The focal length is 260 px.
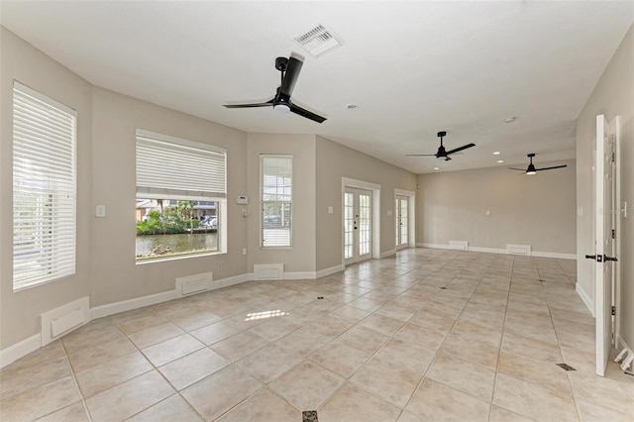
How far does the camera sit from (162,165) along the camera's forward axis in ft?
13.0

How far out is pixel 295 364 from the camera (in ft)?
7.46

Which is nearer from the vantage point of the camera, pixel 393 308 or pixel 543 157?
pixel 393 308

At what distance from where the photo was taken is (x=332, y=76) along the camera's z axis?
119 inches

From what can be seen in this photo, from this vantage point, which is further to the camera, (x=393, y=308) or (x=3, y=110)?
(x=393, y=308)

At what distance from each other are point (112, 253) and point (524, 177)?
34.2 ft

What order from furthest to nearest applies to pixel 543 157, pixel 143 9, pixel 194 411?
1. pixel 543 157
2. pixel 143 9
3. pixel 194 411

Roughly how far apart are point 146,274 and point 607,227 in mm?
5403

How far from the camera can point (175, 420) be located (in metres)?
1.65

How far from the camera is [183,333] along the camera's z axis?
2.88 metres

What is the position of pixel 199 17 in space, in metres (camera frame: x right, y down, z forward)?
(-0.97, -1.60, 2.13)

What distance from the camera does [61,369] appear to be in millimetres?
2203

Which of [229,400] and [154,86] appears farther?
[154,86]

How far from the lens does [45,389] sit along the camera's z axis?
1.96 meters

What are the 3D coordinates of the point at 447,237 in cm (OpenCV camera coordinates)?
(476, 96, 942)

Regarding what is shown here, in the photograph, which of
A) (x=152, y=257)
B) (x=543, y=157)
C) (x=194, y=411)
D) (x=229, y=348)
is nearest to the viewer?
(x=194, y=411)

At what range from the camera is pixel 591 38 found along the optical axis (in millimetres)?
2355

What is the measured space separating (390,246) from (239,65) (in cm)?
670

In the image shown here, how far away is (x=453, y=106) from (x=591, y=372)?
338 cm

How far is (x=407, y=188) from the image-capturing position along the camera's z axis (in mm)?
9297

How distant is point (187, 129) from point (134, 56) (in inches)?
60.9

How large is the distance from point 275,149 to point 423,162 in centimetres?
501

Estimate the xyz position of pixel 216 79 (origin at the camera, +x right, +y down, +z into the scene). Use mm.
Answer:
(-1217, -1588, 3117)
